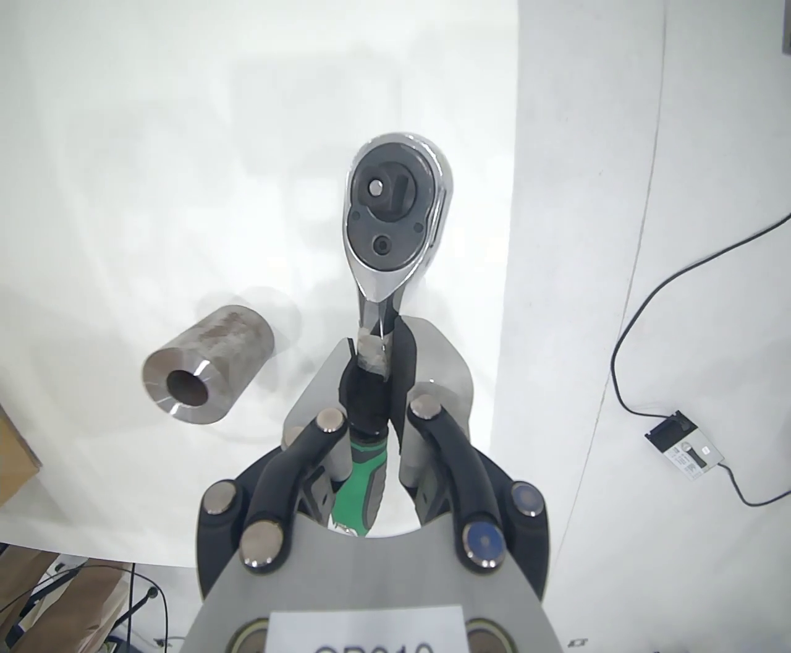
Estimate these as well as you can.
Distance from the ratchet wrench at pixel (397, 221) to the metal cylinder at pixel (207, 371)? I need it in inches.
4
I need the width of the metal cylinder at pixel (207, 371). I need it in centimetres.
4
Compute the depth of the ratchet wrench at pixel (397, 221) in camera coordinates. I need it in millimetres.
90
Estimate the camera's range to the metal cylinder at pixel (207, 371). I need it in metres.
0.11
